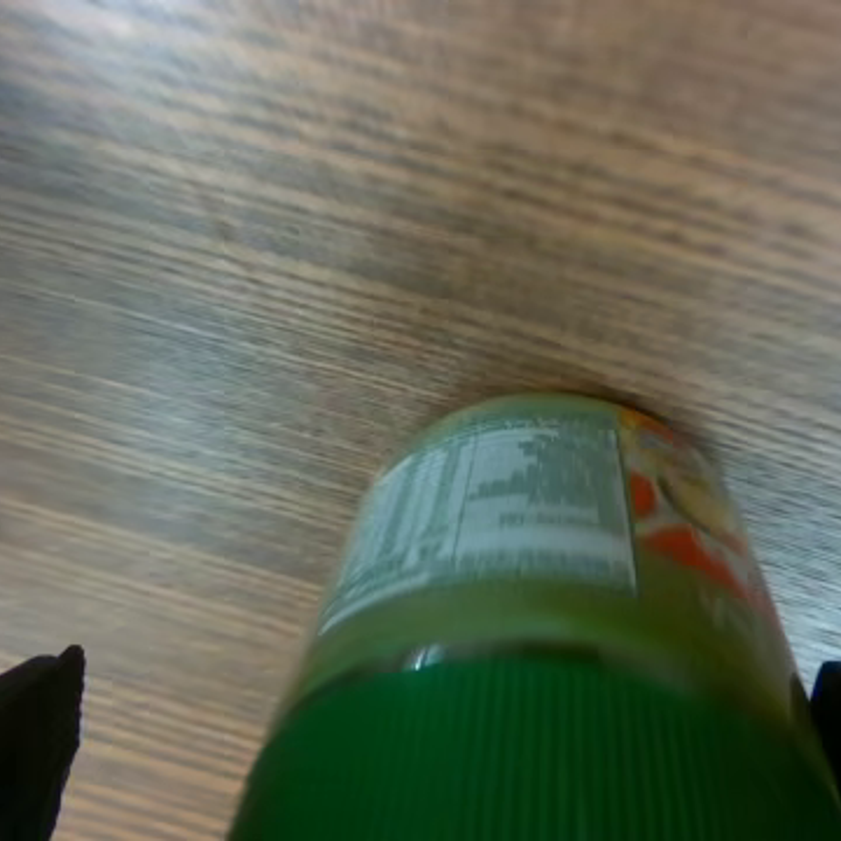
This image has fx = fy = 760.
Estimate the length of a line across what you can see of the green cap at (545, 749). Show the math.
Real size: about 5.4 cm
Edges: (265, 749), (797, 749)
Apparent size = 797 - 265 = 532 px
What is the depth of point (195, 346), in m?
0.132
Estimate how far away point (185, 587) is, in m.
0.158
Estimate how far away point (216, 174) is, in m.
0.117
